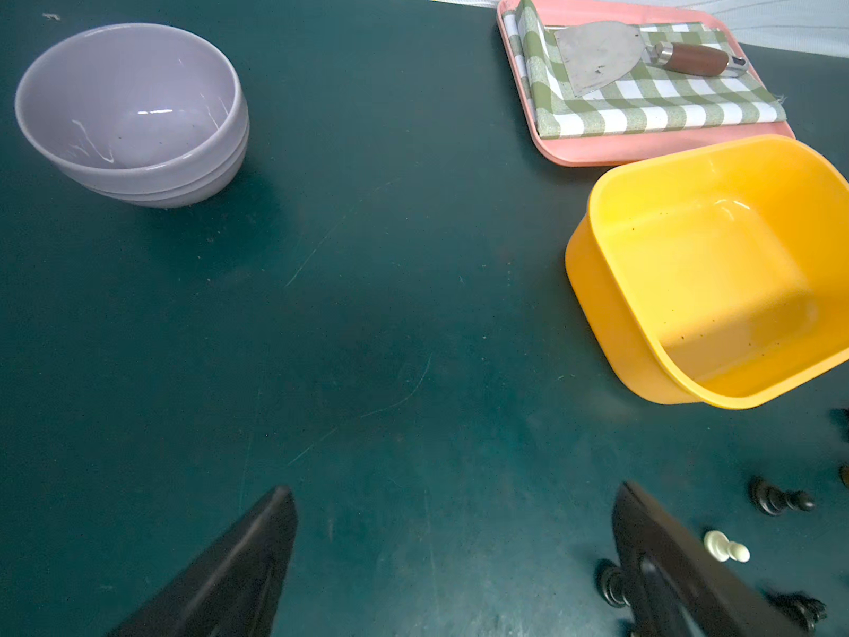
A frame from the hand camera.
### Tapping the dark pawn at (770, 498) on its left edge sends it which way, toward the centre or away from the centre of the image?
away from the centre

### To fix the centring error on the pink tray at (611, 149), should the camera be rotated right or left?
right

